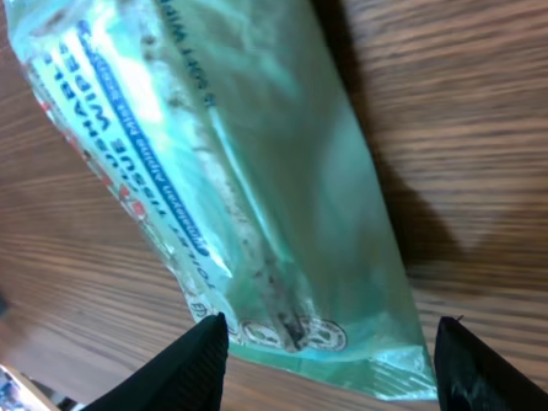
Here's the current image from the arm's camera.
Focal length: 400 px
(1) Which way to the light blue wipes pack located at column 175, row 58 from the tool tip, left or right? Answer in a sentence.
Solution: The light blue wipes pack located at column 175, row 58 lies to the gripper's left.
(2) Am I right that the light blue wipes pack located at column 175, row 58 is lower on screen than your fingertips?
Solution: No.
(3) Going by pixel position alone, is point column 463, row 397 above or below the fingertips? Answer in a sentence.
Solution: In the image, point column 463, row 397 is below the fingertips.
